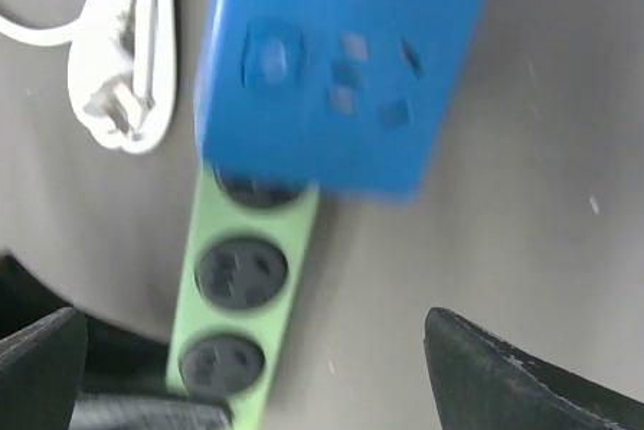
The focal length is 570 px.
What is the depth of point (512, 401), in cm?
9.8
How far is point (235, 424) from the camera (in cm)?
25.4
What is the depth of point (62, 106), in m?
0.319
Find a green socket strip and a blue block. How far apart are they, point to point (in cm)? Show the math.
Green socket strip: at (248, 238), depth ≈ 21.3 cm
Blue block: at (337, 35), depth ≈ 12.6 cm
Difference in the image plane ≈ 5.0 cm
Depth difference = 21.3 - 12.6 = 8.7 cm
Distance = sqrt(difference in the image plane^2 + depth difference^2) = sqrt(5.0^2 + 8.7^2) = 10.0 cm
